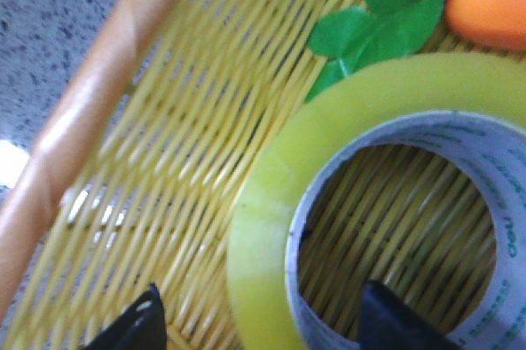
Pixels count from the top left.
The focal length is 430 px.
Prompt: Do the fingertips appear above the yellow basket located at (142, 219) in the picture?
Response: No.

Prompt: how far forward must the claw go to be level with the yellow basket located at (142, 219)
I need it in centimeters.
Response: Approx. 3.8 centimeters.

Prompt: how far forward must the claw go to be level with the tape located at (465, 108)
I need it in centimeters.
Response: Approx. 1.7 centimeters.

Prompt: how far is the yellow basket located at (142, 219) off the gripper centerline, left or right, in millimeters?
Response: Maybe 39 millimeters left.

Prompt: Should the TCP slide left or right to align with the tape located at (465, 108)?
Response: It's right for the tape located at (465, 108).

